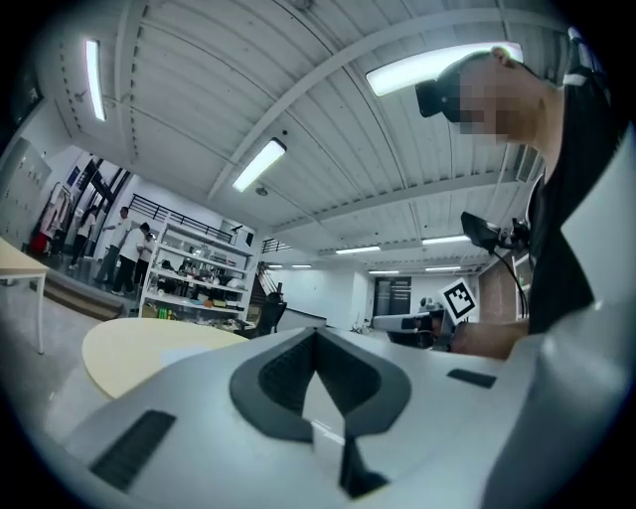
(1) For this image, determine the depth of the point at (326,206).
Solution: about 2.89 m
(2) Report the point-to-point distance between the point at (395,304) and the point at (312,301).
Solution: about 3.27 m
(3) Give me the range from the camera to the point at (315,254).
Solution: about 5.24 m
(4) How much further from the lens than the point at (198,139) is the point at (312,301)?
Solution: about 4.14 m
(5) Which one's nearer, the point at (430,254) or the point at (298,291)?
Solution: the point at (430,254)
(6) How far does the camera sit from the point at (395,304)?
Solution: about 5.41 m
